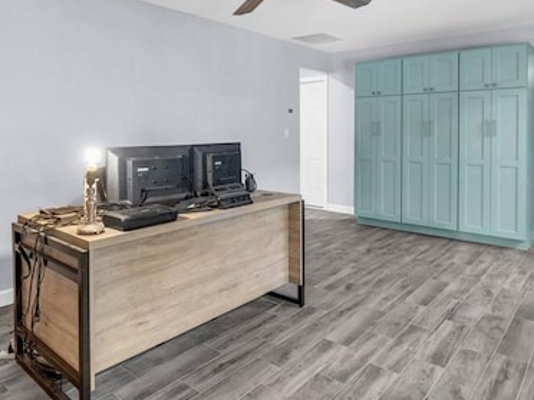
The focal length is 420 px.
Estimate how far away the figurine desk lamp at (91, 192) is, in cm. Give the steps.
Edges: (91, 150), (91, 235)
Real size ≈ 40.8 cm
Apparent size = 235 − 150 = 85 px
Distance from the camera = focal length × real size / apparent size = 420 × 40.8 / 85 = 201.6 cm
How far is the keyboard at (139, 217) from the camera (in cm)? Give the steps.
Edges: (102, 222), (177, 212)
Real size ≈ 36.5 cm
Apparent size = √((177 − 102)² + (222 − 212)²) = 76 px
Distance from the camera = focal length × real size / apparent size = 420 × 36.5 / 76 = 201.7 cm
